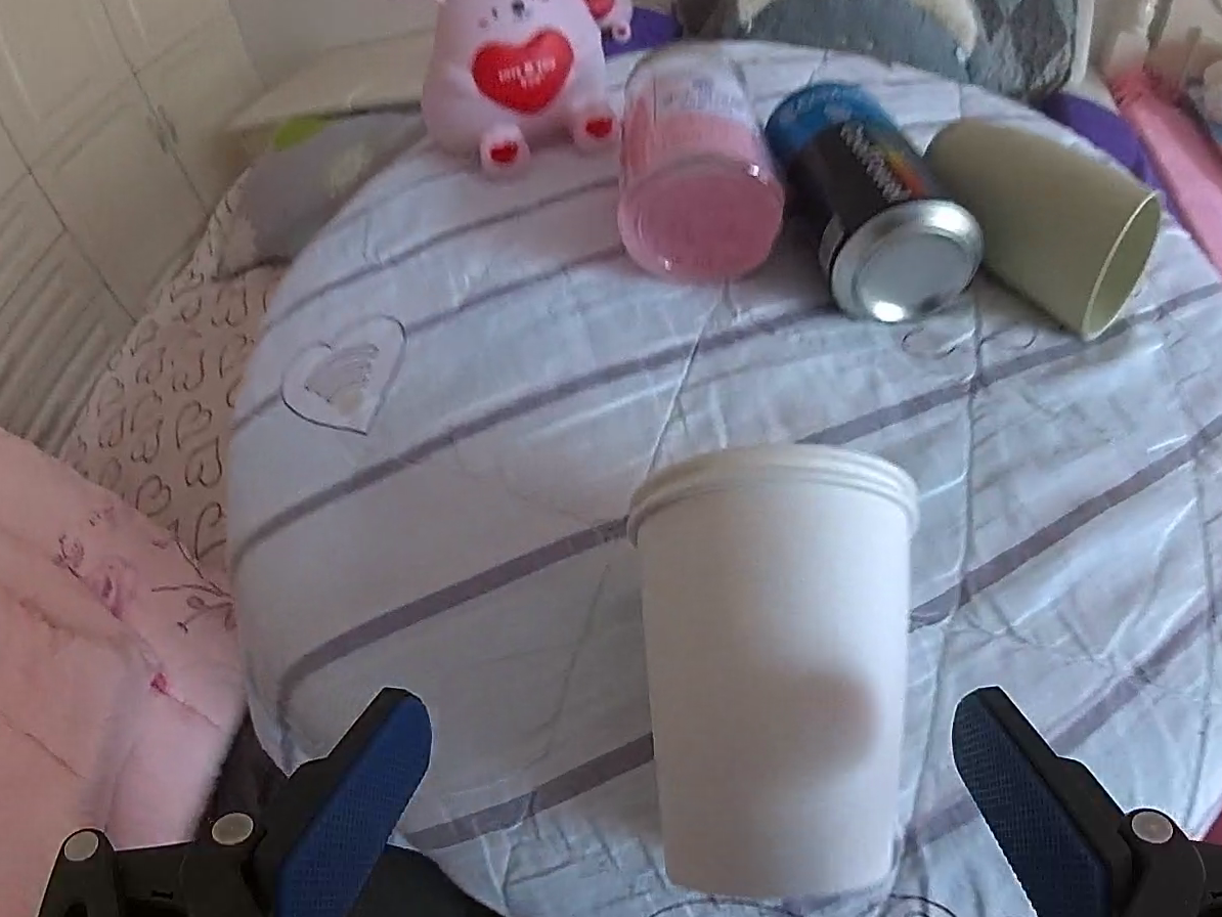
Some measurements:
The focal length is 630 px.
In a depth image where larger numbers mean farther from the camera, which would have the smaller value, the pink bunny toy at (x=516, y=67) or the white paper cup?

the white paper cup

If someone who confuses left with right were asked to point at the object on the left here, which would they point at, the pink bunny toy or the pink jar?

the pink jar

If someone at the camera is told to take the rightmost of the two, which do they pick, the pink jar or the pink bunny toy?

the pink jar

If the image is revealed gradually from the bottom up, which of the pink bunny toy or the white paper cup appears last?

the pink bunny toy

